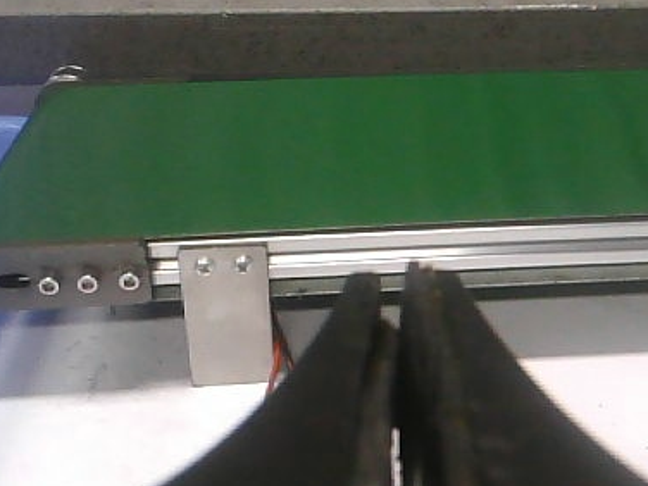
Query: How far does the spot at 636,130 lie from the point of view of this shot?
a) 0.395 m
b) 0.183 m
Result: a) 0.395 m
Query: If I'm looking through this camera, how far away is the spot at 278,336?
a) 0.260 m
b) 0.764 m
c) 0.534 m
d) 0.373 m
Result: d) 0.373 m
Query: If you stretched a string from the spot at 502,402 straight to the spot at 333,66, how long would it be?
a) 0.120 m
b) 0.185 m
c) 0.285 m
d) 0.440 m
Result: d) 0.440 m
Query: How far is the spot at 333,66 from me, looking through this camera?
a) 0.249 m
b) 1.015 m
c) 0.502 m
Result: c) 0.502 m
